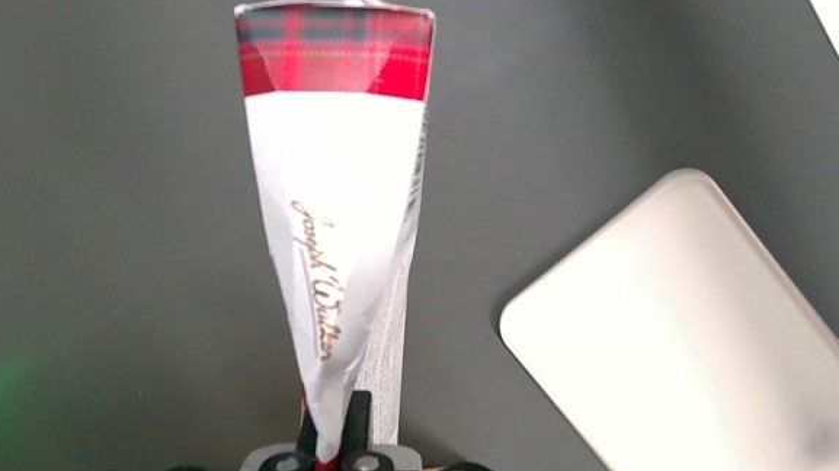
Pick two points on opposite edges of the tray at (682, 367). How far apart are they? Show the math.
Physical size ≈ 27.0 cm
Opposite edges: (596, 454), (799, 291)
Size in the image = √((799 − 596)² + (454 − 291)²) = 260 px
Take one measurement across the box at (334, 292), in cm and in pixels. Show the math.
Physical size ≈ 9.8 cm
Opposite edges: (334, 0), (334, 460)
Size in the image = 460 − 0 = 460 px
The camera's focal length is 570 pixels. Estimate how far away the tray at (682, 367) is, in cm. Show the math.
Distance from the camera = focal length × physical size ÷ size in the image = 570 × 27.0 ÷ 260 = 59.2 cm
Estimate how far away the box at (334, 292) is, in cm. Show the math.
Distance from the camera = focal length × physical size ÷ size in the image = 570 × 9.8 ÷ 460 = 12.1 cm
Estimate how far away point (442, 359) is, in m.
0.609
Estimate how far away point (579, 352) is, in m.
0.597
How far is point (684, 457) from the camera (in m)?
0.610
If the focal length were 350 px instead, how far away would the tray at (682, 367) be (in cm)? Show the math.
Distance from the camera = focal length × physical size ÷ size in the image = 350 × 27.0 ÷ 260 = 36.3 cm
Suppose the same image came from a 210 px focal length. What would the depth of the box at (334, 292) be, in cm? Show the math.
Distance from the camera = focal length × physical size ÷ size in the image = 210 × 9.8 ÷ 460 = 4.5 cm
